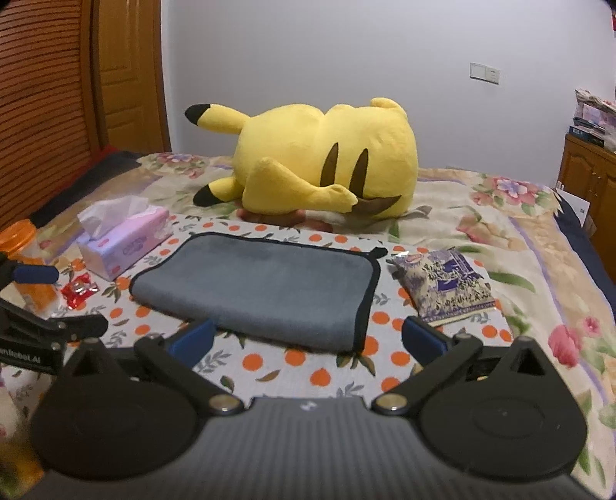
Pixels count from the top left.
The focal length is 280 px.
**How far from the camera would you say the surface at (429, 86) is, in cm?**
122.4 centimeters.

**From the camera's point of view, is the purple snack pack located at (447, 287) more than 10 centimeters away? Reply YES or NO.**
YES.

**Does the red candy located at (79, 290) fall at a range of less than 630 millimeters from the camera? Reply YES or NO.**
YES.

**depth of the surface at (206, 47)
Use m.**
1.366 meters.

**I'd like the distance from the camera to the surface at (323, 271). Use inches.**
14.8 inches.

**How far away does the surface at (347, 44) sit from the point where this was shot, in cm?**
121.5 centimeters.

